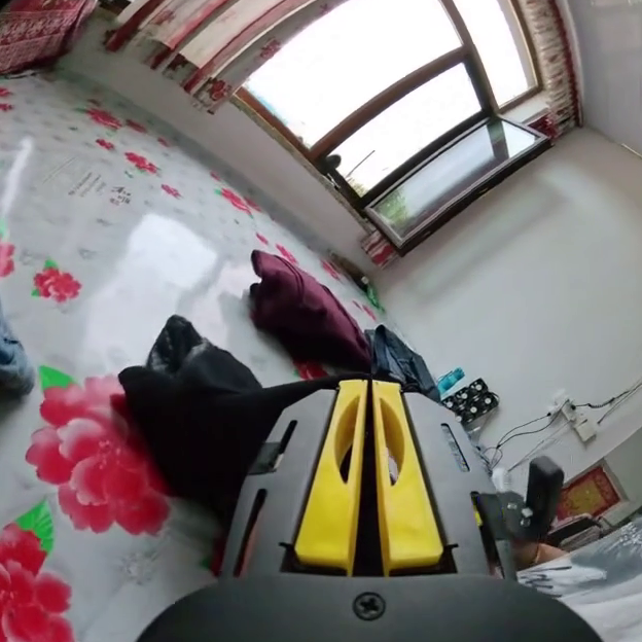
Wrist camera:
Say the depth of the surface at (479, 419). About 1.45 m.
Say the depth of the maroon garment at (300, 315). About 0.72 m.
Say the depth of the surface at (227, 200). About 1.27 m.
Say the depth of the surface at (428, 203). About 2.08 m.
